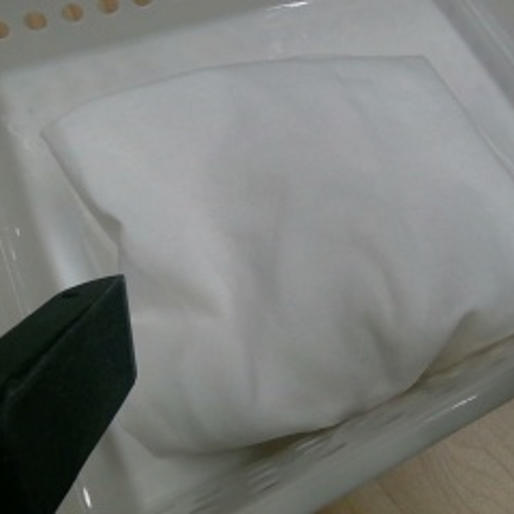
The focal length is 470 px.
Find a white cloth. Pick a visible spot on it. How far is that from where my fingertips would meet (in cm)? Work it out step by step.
Where the fingertips would meet: pixel (340, 284), depth ≈ 11.2 cm
White cloth: pixel (303, 191), depth ≈ 14.7 cm
Forward = object depth - fingertip depth = 14.7 - 11.2 = 3.5 cm
Right of the fingertips ≈ -0.9 cm
Down from the fingertips ≈ -2.7 cm
Total distance = √(forward² + right² + down²) = √(3.5² + (-0.9)² + (-2.7)²) = 4.5 cm
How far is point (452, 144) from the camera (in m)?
0.159
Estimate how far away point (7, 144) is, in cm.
19.4
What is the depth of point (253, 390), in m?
0.136
